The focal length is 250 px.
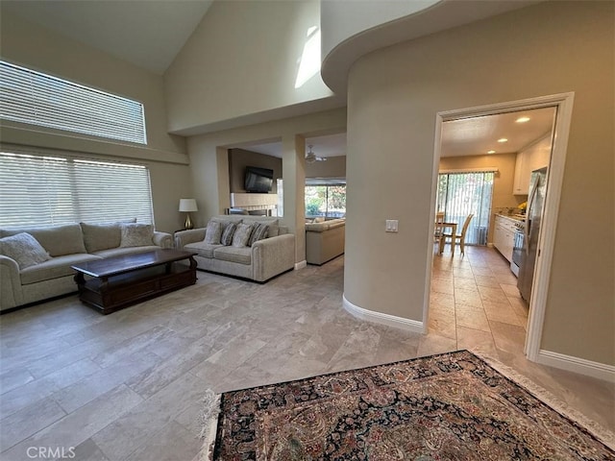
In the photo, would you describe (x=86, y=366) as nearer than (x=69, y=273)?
Yes

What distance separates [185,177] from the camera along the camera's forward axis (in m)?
5.84

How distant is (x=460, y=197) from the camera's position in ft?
23.2

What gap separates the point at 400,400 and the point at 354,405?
0.32 m

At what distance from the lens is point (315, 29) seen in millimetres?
3502

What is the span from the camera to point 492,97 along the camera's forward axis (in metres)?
2.05

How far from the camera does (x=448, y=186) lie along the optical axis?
7.20 metres

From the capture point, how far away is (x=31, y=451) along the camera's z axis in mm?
1381

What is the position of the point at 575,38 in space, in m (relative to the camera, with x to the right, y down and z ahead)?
(1.90, -1.36, 1.79)

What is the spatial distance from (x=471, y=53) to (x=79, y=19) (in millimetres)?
5336

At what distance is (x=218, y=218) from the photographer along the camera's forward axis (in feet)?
17.6

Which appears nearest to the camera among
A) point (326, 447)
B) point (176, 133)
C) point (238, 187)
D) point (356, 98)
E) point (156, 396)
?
point (326, 447)

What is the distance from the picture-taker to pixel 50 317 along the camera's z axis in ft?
9.56

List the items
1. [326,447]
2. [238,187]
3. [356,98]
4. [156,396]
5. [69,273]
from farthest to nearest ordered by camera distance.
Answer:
[238,187]
[69,273]
[356,98]
[156,396]
[326,447]

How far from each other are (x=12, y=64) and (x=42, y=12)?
850 millimetres

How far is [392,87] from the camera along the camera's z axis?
2393mm

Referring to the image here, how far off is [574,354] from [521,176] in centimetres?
518

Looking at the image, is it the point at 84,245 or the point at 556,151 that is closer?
the point at 556,151

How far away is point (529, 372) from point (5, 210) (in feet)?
21.0

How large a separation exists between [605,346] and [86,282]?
5.38 meters

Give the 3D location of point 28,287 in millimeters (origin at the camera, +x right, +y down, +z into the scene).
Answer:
(-3462, 709, 3125)

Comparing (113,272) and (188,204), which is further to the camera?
(188,204)

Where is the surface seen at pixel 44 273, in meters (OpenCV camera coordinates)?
(-3.39, 0.55, 3.25)
